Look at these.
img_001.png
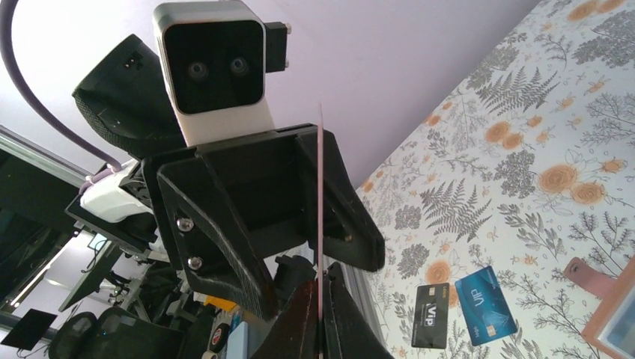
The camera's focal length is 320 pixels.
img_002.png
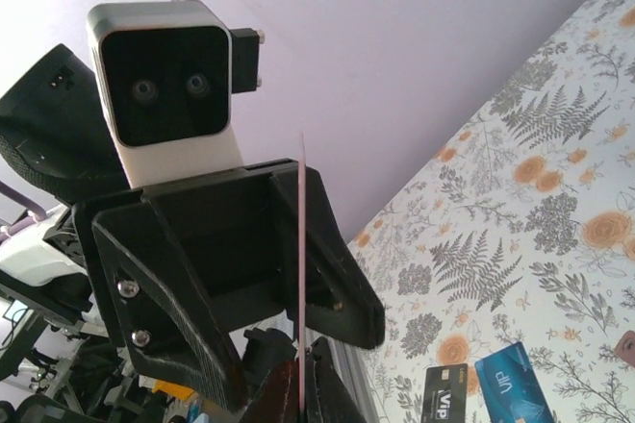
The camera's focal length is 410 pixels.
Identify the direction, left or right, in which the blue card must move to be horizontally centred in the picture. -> Left
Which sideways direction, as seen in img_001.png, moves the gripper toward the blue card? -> Right
